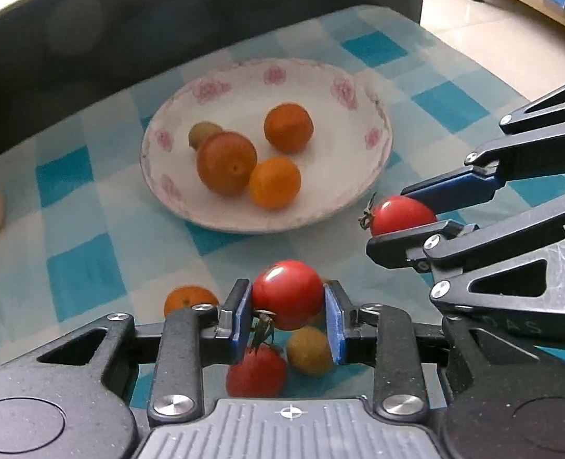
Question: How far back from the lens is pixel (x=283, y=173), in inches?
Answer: 9.3 inches.

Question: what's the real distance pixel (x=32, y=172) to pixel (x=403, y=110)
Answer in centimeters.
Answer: 33.4 centimeters.

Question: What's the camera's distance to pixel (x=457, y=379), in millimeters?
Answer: 78 millimeters.

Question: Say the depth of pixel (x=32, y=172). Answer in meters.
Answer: 0.298 meters.

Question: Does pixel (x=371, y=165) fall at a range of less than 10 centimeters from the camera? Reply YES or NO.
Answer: NO.

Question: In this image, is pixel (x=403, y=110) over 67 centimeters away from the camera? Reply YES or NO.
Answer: NO.

